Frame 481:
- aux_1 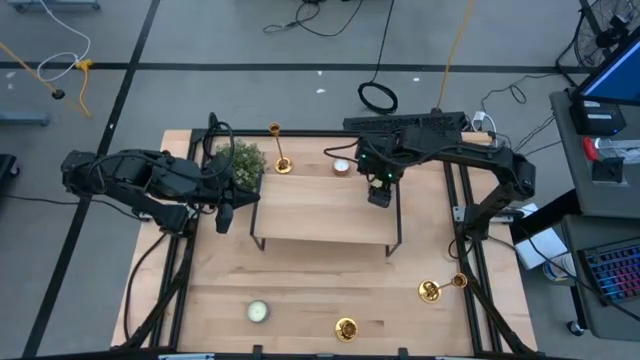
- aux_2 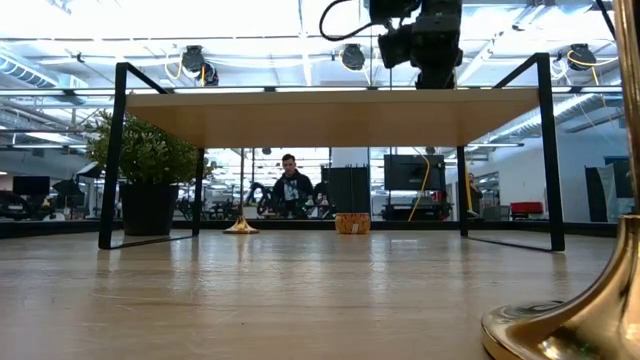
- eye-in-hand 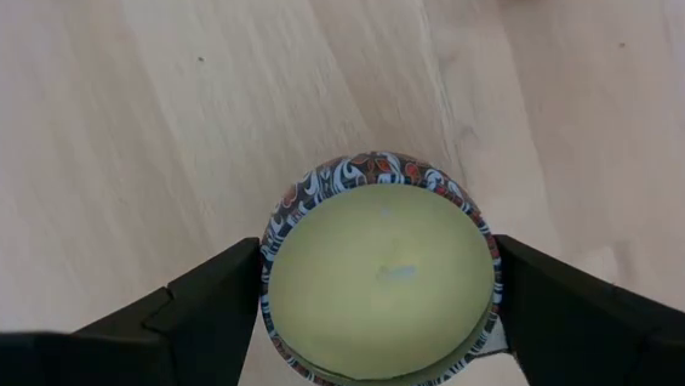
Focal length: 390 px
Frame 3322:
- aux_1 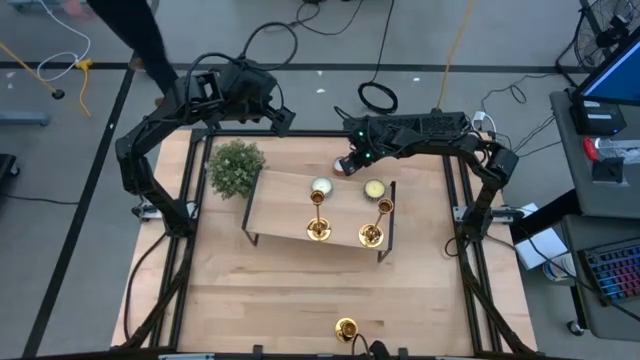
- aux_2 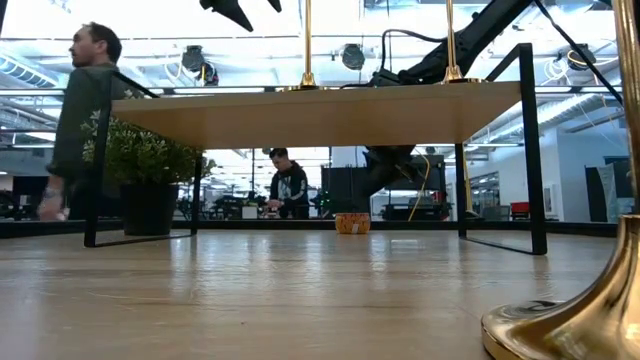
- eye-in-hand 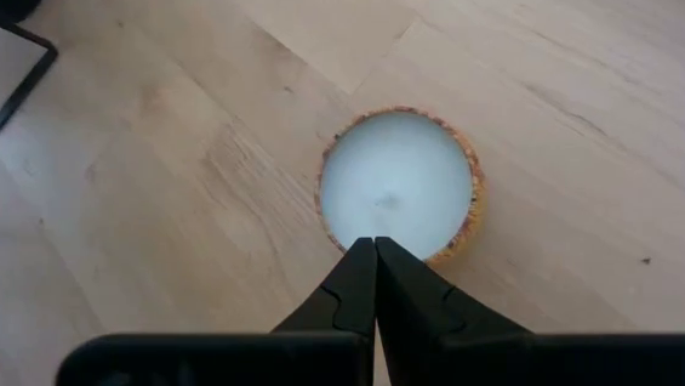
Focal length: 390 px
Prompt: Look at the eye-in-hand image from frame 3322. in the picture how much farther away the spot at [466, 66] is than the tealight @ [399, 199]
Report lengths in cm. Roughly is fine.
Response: Depth difference is 3 centimeters.

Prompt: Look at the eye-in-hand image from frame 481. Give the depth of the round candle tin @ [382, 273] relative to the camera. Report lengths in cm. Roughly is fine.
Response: About 9 centimeters from the camera.

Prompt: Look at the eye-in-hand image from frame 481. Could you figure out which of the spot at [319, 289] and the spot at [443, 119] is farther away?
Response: The spot at [443, 119] is more distant.

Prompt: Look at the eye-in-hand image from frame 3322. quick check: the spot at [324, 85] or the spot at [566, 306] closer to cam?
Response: The spot at [566, 306] is closer to the camera.

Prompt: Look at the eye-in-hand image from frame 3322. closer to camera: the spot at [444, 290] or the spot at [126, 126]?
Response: The spot at [444, 290] is in front.

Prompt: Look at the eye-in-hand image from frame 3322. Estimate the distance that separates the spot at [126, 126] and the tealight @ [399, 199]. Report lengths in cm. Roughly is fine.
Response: Close to 18 centimeters.

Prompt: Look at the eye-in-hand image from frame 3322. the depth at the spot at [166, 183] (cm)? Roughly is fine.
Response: I'd say 22 centimeters.

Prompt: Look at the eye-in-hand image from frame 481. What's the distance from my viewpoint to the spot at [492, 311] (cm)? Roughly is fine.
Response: Roughly 9 centimeters.

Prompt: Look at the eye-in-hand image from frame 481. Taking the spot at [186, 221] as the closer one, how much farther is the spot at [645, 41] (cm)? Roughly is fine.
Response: About 12 centimeters.

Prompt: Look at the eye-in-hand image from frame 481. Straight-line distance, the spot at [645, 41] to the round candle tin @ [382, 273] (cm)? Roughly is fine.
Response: It comes to 27 centimeters.

